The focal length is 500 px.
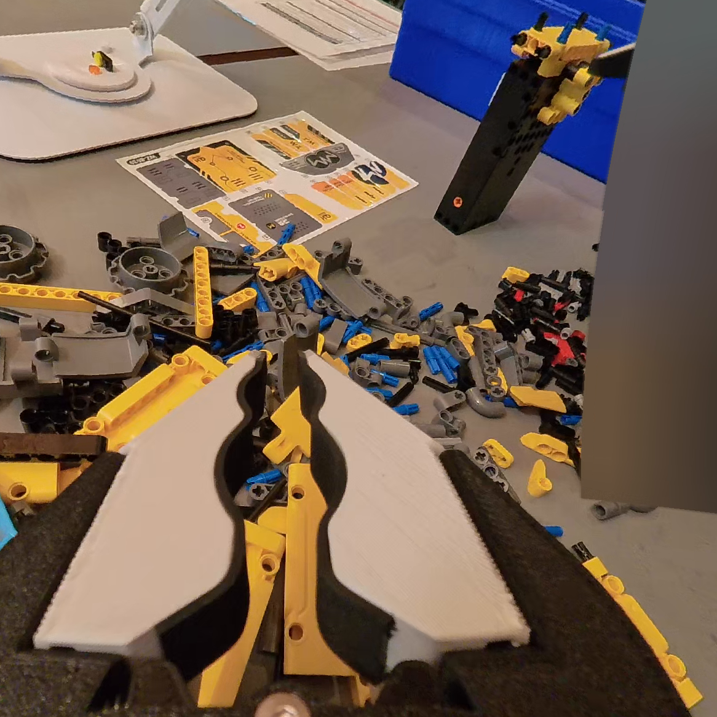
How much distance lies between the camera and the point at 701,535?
0.853ft

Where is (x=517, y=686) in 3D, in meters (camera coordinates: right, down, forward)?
(0.018, 0.040, 0.059)

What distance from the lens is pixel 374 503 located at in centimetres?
8.3

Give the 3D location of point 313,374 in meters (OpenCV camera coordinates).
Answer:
(-0.012, 0.005, 0.123)

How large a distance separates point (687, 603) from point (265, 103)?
1.483 ft

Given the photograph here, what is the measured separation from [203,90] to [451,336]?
0.306 meters

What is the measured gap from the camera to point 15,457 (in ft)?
0.508

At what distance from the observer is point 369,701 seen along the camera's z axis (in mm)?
151

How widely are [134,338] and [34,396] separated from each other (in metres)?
0.047

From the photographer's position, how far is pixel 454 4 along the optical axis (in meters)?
0.514

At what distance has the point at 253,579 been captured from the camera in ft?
0.518

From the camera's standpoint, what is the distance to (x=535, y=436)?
263mm

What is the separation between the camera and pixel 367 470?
9.1 centimetres

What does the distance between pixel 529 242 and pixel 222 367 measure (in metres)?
0.290

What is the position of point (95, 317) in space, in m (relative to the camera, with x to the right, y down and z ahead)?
(-0.122, -0.017, 0.213)

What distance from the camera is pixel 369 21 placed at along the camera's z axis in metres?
0.694
